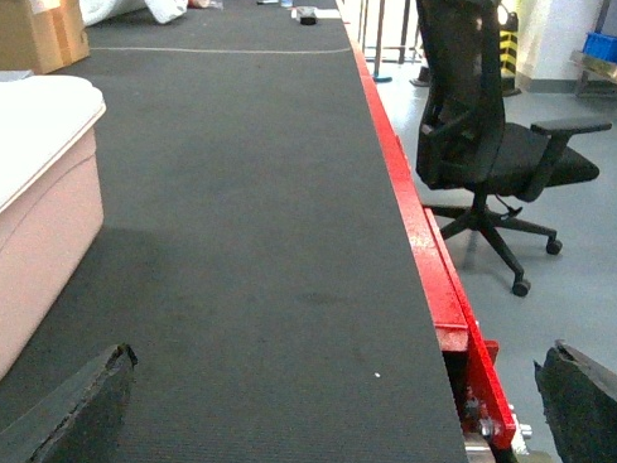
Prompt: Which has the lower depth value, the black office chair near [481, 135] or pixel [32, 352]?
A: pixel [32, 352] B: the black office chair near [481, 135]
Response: A

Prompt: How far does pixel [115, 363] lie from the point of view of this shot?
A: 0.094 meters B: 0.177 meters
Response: A

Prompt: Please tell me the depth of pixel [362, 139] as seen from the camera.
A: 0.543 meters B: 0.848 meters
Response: B

